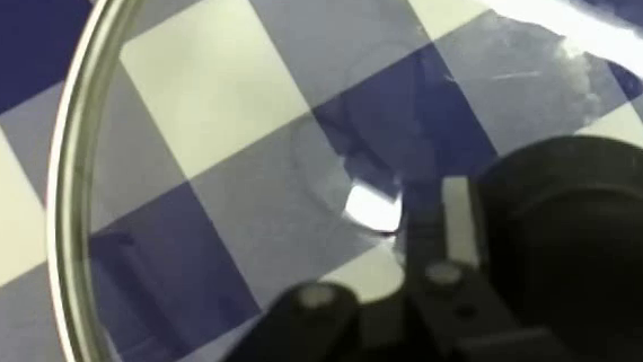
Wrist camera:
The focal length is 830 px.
- Please report the distance between the lens and the spot at (556, 16).
- Approx. 233mm
- Quick one: depth of the spot at (246, 238)?
- Approx. 249mm
- Checking: how far is the spot at (333, 199) from the spot at (388, 218)?
- Approx. 17mm
- I want to know how far the spot at (388, 218) is from the camera.
- Approx. 243mm
